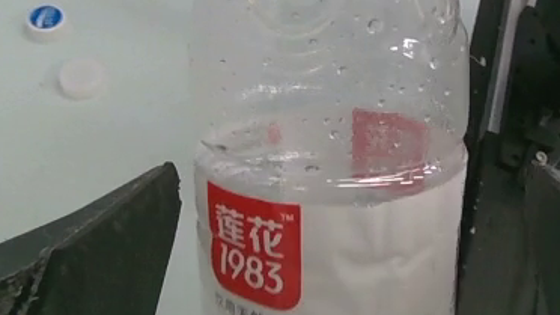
Operator: If a hook dragged the blue cap near x=45, y=20 horizontally until it reached the nearer side edge of the picture, would it move left or right?
Options: left | right
Robot: left
Operator: Hit the white cap near x=80, y=79 sideways toward the farthest side edge of the frame. Which way is that, left or right?
Options: left | right
Robot: right
Operator: A graduated filter darkens the photo progressively toward its top edge. Which of the blue cap near x=45, y=20 or the white cap near x=80, y=79 gets darkened more?
Options: the white cap | the blue cap
Robot: the blue cap
